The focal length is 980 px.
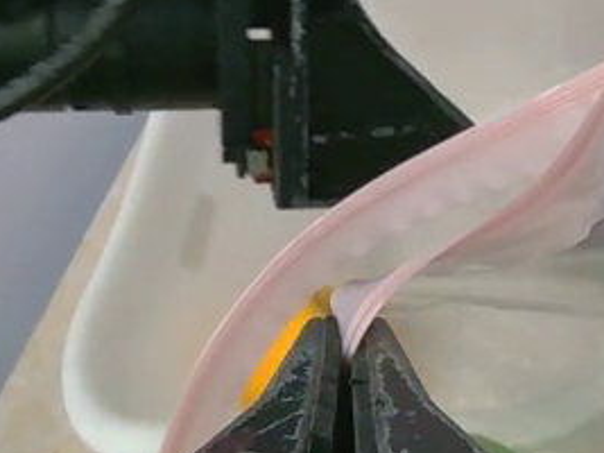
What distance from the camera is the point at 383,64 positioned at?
1.041ft

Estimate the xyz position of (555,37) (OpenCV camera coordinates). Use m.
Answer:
(0.139, -0.104, 0.525)

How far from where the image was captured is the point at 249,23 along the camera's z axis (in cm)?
31.6

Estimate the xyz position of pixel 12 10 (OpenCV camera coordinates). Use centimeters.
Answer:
(-9.0, -6.8, 31.1)

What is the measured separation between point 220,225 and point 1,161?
0.379 meters

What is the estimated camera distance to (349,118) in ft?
1.057

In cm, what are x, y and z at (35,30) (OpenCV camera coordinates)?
(-8.3, -6.2, 31.3)

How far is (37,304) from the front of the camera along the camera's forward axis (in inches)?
35.49

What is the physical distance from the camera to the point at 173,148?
551mm

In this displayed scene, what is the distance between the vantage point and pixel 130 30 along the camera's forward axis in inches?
12.57

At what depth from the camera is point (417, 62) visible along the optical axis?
581mm

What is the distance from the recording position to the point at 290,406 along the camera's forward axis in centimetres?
10.7

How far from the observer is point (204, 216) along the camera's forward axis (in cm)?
55.3
